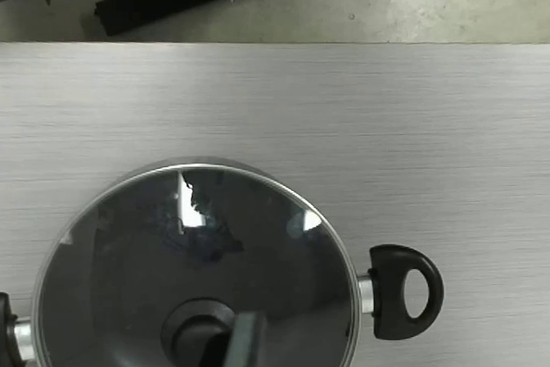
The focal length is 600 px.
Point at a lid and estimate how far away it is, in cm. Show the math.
Position in the image: (198, 245)
Endpoints: (40, 282), (358, 299)
Span in the image = √((358 − 40)² + (299 − 282)²) = 318 px
Physical span ≈ 24.0 cm
Distance from the camera = focal length × physical span / span in the image = 600 × 24.0 / 318 = 45.3 cm
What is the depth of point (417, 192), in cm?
58.4
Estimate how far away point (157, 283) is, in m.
0.48
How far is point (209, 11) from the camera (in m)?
1.32
